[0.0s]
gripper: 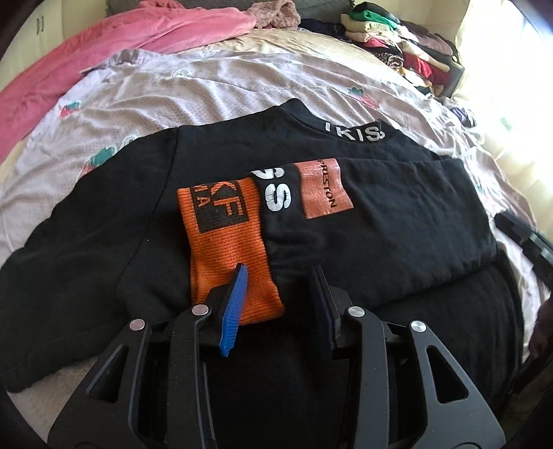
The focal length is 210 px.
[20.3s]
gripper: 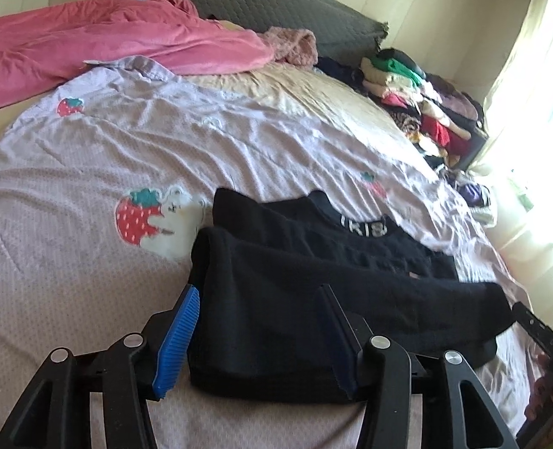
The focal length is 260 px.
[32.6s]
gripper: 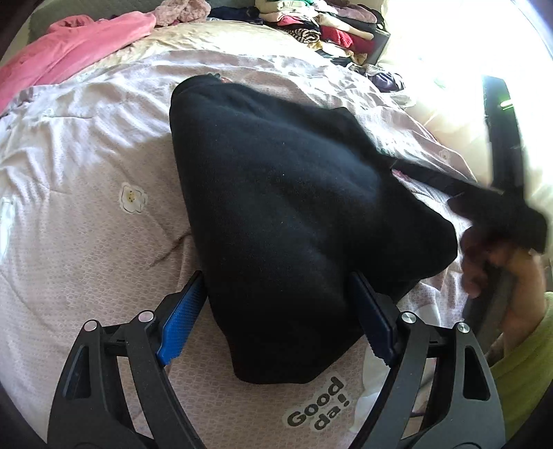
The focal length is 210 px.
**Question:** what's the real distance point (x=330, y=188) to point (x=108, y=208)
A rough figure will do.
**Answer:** I'd say 7 inches.

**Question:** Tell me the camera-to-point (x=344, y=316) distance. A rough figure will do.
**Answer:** Somewhere near 4 inches.

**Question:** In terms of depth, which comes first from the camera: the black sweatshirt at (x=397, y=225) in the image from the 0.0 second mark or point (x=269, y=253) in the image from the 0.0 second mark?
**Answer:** It looks like point (x=269, y=253) in the image from the 0.0 second mark is nearer.

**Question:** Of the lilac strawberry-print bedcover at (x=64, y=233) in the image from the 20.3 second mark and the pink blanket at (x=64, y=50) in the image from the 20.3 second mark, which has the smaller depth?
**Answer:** The closer one is the lilac strawberry-print bedcover.

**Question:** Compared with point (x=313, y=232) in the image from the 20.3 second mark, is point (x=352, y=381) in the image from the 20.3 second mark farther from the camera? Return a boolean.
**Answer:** false

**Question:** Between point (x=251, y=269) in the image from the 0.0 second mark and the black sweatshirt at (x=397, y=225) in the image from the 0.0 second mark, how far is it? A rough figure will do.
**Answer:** My estimate is 5 inches.

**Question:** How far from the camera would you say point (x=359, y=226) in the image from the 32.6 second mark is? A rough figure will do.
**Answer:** The depth is 5 inches.

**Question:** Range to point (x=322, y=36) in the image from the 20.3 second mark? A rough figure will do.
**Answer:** Maybe 60 inches.

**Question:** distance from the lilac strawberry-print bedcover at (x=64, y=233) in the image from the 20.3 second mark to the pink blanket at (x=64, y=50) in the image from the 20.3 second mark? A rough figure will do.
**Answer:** Around 21 inches, point to point.

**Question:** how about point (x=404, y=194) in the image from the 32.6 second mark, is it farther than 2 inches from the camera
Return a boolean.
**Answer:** true

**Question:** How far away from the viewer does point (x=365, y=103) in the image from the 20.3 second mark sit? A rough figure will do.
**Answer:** Roughly 50 inches from the viewpoint.

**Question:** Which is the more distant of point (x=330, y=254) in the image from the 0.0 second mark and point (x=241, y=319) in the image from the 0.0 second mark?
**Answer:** That would be point (x=330, y=254) in the image from the 0.0 second mark.

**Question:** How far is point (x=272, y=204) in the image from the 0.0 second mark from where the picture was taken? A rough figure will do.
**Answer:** The depth is 5 inches.

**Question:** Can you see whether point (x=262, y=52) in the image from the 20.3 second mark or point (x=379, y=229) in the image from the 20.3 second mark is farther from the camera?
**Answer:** Point (x=262, y=52) in the image from the 20.3 second mark is the more distant one.

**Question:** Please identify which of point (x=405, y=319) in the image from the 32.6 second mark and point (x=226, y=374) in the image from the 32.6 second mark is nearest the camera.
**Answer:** I'd say point (x=405, y=319) in the image from the 32.6 second mark.

